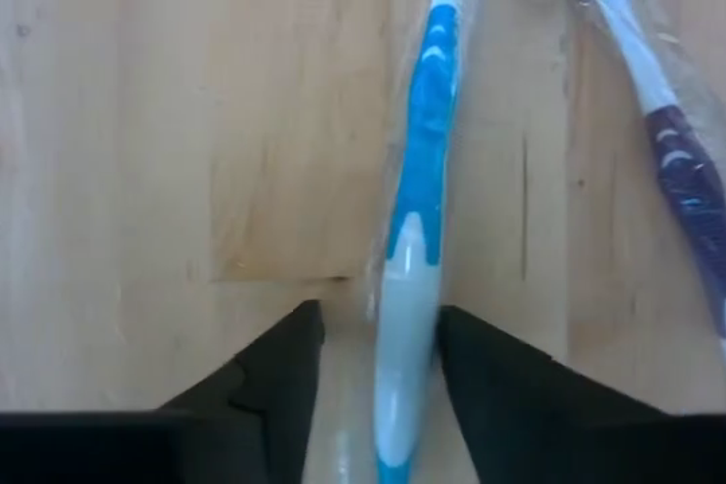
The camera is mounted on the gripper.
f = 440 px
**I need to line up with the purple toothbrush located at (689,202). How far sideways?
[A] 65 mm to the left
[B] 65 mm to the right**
B

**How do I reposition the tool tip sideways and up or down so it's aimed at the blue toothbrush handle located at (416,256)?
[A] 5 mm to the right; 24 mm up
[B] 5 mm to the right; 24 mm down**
A

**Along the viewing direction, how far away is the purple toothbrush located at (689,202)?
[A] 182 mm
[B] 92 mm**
B

